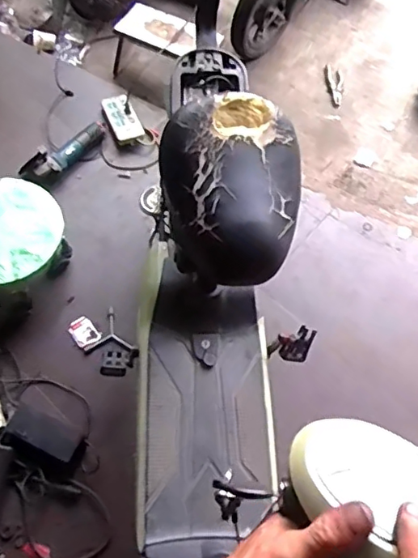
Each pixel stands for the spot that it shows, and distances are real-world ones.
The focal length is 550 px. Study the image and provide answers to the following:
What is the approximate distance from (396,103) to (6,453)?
163.9 centimetres

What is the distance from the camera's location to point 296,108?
1885 mm

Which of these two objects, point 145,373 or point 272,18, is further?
point 272,18

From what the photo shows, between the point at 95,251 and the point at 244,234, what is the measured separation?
0.865 m

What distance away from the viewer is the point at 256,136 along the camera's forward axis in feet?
2.525

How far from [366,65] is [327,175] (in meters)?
0.584

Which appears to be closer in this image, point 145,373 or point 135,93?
point 145,373

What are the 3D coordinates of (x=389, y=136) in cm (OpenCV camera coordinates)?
(60.9, -48.4, 185.4)

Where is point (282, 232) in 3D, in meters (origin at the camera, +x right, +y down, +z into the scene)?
(0.102, -0.066, 0.764)

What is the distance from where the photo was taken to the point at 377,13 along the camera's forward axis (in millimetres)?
2213

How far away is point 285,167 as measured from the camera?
2.580 feet

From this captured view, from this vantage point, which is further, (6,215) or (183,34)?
(183,34)

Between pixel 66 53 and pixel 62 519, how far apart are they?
1.459 m

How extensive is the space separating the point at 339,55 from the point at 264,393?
1454 mm

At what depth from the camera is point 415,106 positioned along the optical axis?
1.924 metres

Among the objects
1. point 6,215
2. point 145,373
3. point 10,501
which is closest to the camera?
point 145,373

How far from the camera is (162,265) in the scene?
3.713 feet

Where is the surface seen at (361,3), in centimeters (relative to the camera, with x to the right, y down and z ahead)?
(63.0, -113.5, 221.3)

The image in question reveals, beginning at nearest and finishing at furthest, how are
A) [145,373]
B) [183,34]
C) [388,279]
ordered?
1. [145,373]
2. [388,279]
3. [183,34]

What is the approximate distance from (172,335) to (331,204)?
766mm

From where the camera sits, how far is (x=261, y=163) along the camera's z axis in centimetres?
76.6

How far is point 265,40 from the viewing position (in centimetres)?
190.1

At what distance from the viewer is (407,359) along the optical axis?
4.883 ft
